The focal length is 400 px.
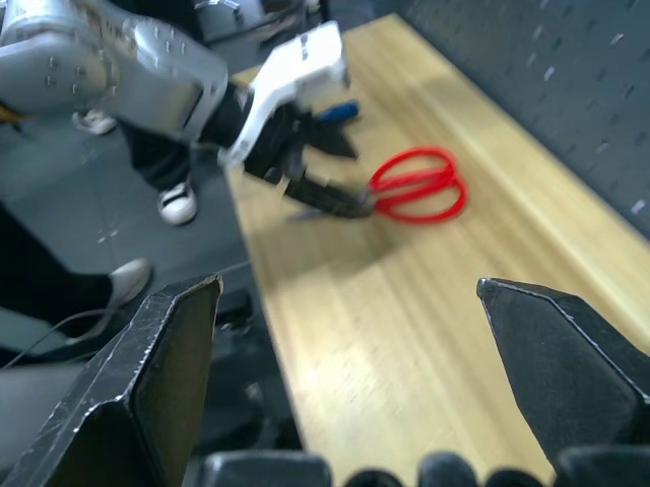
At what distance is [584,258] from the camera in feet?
0.983

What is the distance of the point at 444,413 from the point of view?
254mm

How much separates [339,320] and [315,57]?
0.614 feet

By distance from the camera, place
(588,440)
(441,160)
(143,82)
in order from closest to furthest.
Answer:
(588,440) < (143,82) < (441,160)

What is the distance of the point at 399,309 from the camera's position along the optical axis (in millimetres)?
301

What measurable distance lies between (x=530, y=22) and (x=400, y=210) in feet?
0.661

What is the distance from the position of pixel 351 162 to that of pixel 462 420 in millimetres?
252

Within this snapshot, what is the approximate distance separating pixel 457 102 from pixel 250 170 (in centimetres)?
25.1

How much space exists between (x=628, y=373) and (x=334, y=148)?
0.284 m

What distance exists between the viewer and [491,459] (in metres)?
0.235

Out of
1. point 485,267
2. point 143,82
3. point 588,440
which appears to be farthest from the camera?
point 485,267

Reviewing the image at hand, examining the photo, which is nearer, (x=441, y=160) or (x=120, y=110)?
(x=120, y=110)

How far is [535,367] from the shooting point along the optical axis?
0.263ft

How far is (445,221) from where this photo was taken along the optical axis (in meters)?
0.341

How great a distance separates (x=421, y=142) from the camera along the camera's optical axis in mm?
400

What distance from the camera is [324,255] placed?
1.119ft

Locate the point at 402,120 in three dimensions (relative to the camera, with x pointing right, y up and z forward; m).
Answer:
(0.087, 0.131, 0.425)

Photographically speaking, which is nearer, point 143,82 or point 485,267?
point 143,82

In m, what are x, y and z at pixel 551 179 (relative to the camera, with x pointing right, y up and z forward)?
(0.201, 0.055, 0.346)

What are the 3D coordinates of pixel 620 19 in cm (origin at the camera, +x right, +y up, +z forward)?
(20.4, 15.2, 27.1)

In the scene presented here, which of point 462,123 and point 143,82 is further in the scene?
point 462,123

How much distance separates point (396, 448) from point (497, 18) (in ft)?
1.316

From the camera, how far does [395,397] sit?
0.869 feet
